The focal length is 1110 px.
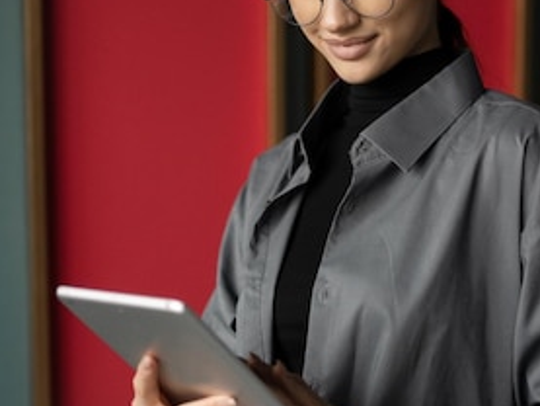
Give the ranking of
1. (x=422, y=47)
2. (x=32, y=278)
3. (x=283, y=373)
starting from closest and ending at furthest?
(x=283, y=373), (x=422, y=47), (x=32, y=278)

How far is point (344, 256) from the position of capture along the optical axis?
1094 millimetres

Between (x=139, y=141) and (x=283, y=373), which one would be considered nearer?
(x=283, y=373)

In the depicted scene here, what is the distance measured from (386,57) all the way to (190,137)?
747mm

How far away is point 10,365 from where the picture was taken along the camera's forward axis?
69.4 inches

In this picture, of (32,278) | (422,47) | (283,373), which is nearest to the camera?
(283,373)

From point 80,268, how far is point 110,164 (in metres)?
0.17

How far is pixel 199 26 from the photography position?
1814 millimetres

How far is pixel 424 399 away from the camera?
3.49 ft

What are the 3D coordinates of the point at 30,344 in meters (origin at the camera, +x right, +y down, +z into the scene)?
(-0.37, 0.22, 1.77)

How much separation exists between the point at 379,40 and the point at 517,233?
24 cm

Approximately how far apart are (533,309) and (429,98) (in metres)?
0.24

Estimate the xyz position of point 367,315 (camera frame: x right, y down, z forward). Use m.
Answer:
(0.09, 0.11, 1.07)

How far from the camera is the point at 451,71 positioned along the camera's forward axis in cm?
113

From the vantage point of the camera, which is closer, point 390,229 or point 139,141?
point 390,229

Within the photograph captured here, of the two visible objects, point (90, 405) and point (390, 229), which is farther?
point (90, 405)

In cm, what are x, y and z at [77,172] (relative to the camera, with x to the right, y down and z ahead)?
(-30, -5, 178)

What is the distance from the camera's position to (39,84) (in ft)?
5.63

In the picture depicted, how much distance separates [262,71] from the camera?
6.09 ft

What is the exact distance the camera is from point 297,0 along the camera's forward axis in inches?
44.1

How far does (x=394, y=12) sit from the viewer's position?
3.60ft

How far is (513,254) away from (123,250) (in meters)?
0.89

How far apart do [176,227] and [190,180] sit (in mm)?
79
